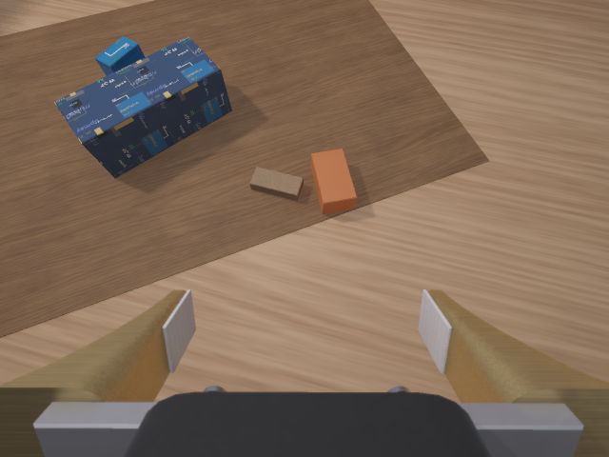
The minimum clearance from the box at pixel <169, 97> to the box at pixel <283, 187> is 0.097 m.
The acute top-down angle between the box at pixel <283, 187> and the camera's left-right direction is 16 deg.
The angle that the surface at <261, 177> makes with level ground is 0 deg.
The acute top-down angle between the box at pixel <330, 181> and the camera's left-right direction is 79 deg.
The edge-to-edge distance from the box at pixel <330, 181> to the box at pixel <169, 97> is 0.131 m.
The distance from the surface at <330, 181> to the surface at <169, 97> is 0.192 m.
